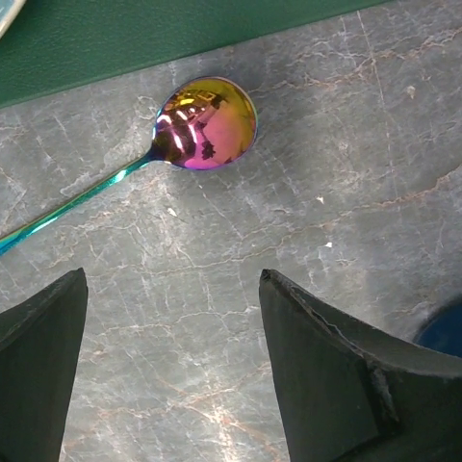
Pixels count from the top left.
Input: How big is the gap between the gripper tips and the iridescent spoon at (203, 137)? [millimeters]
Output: 61
